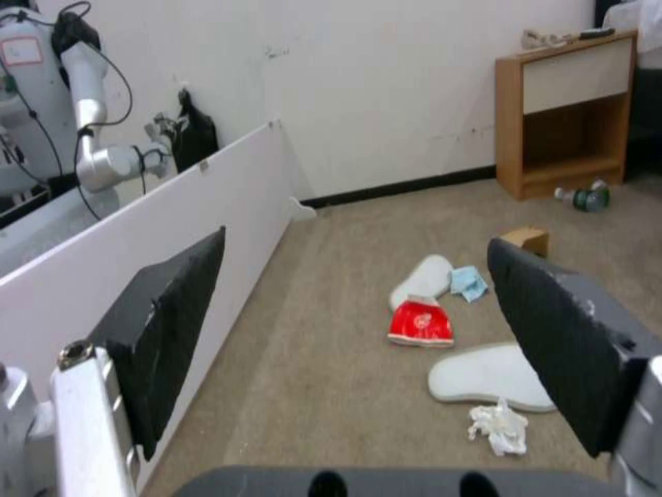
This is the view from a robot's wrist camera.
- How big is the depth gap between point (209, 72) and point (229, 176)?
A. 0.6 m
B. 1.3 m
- A. 0.6 m
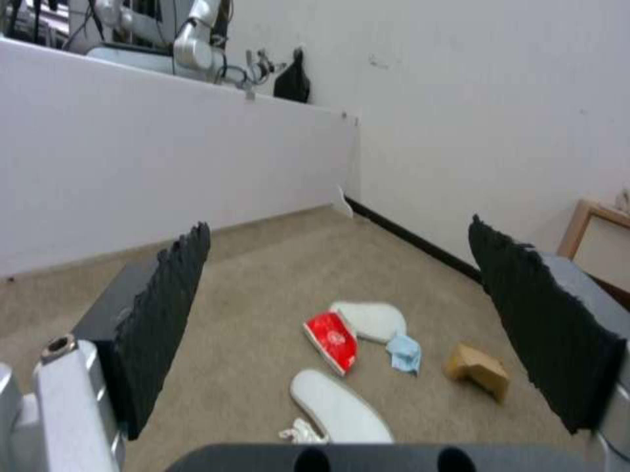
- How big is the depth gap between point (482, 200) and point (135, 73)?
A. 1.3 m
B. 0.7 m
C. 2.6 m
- B. 0.7 m
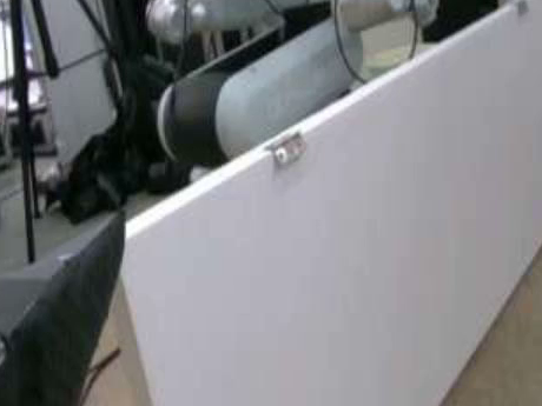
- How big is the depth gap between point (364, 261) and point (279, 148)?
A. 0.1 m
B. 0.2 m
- A. 0.1 m
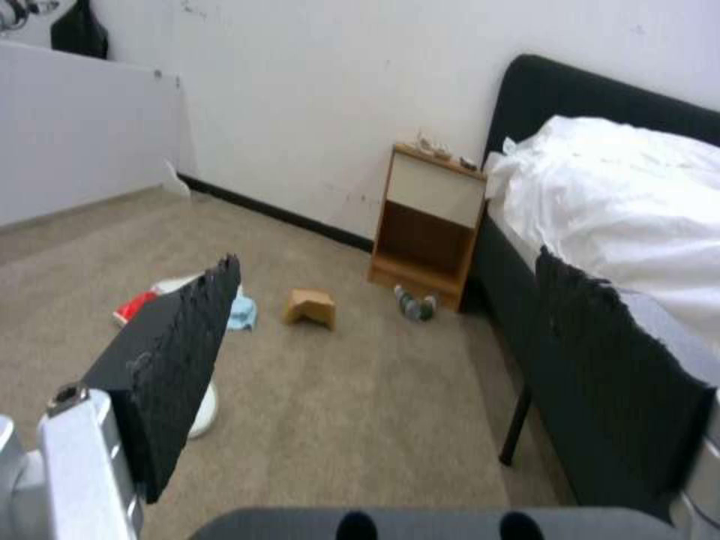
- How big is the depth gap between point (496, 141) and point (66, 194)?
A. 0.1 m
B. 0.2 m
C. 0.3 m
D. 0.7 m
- C. 0.3 m
